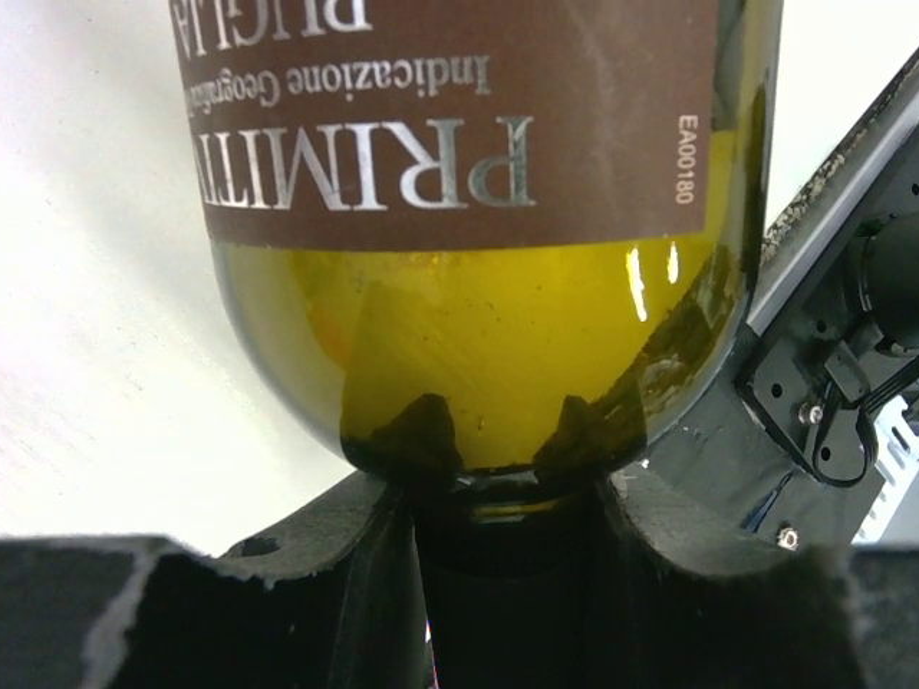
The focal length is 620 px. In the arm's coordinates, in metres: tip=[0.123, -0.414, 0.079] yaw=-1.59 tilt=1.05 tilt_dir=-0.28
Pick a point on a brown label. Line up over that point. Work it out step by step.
Brown label: pixel (418, 125)
Going straight down, the gripper lands at: (503, 423)
Error right in the picture ≈ -0.041 m
Error up in the picture ≈ 0.036 m
Picture right, in the arm's axes = (cos(yaw), sin(yaw)) = (cos(-1.59), sin(-1.59)) = (-0.019, -1.000)
Picture up, in the arm's axes = (-sin(yaw), cos(yaw)) = (1.000, -0.019)
Move = error right × picture right + error up × picture up = -0.041 × (-0.019, -1.000) + 0.036 × (1.000, -0.019) = (0.037, 0.040) m
Target = tip + move = (0.123, -0.414) + (0.037, 0.040) = (0.160, -0.374) m
Distance to move = √(0.037² + 0.040²) = 0.054 m
Already lined up (within 0.02 m)? 0.054 ≥ 0.02, so no
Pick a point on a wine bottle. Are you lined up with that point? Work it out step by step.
Wine bottle: pixel (481, 164)
Going straight down, the gripper lands at: (503, 423)
Error right in the picture ≈ -0.033 m
Error up in the picture ≈ 0.032 m
Picture right, in the arm's axes = (cos(yaw), sin(yaw)) = (cos(-1.59), sin(-1.59)) = (-0.019, -1.000)
Picture up, in the arm's axes = (-sin(yaw), cos(yaw)) = (1.000, -0.019)
Move = error right × picture right + error up × picture up = -0.033 × (-0.019, -1.000) + 0.032 × (1.000, -0.019) = (0.033, 0.032) m
Target = tip + move = (0.123, -0.414) + (0.033, 0.032) = (0.156, -0.382) m
Distance to move = √(0.033² + 0.032²) = 0.046 m
Lined up (within 0.02 m)? 0.046 ≥ 0.02, so no
